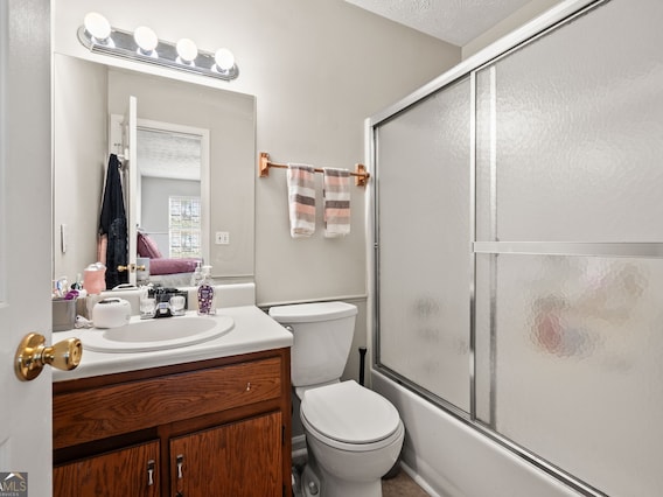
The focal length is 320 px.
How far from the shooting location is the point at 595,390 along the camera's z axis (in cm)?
97

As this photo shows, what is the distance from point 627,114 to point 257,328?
133 centimetres

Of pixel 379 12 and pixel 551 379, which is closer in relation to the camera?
pixel 551 379

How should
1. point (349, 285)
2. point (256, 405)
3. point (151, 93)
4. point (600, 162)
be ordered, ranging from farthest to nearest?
point (349, 285)
point (151, 93)
point (256, 405)
point (600, 162)

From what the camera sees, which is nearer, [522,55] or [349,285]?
[522,55]

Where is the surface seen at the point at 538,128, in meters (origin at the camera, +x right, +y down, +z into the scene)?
(0.70, -0.41, 1.10)

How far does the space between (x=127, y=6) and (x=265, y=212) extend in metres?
1.10

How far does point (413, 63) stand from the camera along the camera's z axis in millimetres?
2183

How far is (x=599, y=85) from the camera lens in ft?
3.12

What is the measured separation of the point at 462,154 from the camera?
4.50ft

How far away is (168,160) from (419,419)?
173cm

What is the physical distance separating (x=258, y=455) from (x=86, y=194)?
1.26m

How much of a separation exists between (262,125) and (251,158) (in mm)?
191

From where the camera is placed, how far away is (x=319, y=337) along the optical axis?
1.57 metres

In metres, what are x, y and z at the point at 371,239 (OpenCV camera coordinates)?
(0.25, -0.05, 1.98)

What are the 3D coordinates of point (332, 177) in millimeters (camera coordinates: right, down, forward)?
(2, -396, 1811)

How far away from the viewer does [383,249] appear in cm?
192

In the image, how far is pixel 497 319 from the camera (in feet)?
4.06

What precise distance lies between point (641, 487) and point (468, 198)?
39.6 inches

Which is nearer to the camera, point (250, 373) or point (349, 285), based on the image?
point (250, 373)

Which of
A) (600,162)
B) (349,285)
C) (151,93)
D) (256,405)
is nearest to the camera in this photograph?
(600,162)

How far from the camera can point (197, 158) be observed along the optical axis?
1563 millimetres

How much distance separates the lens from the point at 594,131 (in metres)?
0.96
